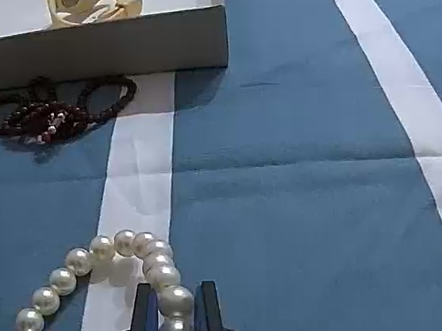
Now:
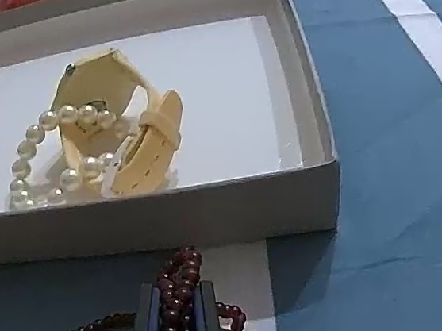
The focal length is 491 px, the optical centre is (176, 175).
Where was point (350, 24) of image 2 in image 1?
out of view
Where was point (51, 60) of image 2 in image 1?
out of view
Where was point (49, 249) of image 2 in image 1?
[19, 74]
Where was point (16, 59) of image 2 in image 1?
out of view
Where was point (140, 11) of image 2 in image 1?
out of view
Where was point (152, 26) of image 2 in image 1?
out of view
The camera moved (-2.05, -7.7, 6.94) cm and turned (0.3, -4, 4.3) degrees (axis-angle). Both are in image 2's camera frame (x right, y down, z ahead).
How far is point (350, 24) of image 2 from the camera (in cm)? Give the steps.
Same point in image 1: out of view, so can't triangulate
Estimated depth ≈ 27.7 cm
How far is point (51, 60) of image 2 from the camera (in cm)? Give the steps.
Same point in image 1: out of view, so can't triangulate
Estimated depth ≈ 32.7 cm
